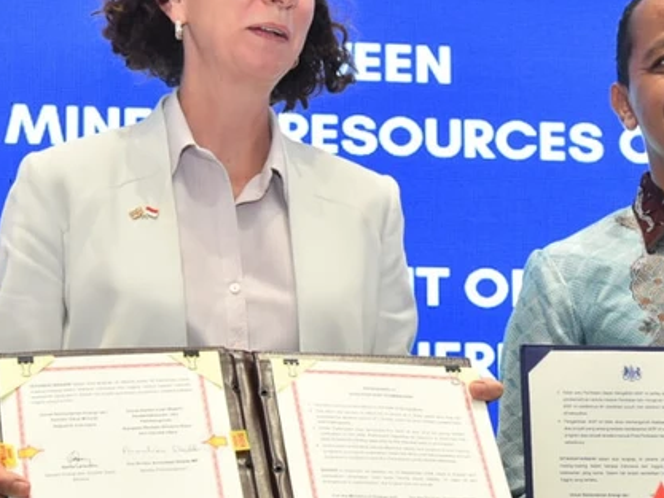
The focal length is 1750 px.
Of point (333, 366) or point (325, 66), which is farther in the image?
point (325, 66)

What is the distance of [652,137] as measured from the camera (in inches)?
108

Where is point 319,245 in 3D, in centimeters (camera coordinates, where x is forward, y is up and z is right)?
(238, 0, -2)

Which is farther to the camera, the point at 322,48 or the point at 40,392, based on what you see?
the point at 322,48

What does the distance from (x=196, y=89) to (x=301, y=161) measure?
0.59 ft

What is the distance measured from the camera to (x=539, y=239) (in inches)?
155

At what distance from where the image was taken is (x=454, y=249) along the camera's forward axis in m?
3.90

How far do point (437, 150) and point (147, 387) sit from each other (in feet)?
6.16

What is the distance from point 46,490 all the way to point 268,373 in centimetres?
31

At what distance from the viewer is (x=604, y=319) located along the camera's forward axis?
2.61m

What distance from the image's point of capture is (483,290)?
3.90 m

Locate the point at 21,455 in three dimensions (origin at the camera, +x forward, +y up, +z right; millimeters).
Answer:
(2119, -249, -373)

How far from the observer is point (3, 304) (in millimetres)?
2307

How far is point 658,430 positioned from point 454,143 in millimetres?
1692

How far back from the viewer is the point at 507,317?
3914mm

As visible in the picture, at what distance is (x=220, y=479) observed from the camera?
2108 mm

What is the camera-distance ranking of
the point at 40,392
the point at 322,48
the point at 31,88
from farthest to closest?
the point at 31,88
the point at 322,48
the point at 40,392

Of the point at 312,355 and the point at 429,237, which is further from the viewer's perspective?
the point at 429,237

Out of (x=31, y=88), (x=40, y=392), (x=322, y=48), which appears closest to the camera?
(x=40, y=392)

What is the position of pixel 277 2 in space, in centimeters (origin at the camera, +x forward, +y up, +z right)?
(245, 34, -7)

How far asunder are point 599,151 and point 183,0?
67.1 inches

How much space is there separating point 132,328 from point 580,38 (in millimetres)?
2021

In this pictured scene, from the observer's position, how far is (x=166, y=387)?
7.07ft
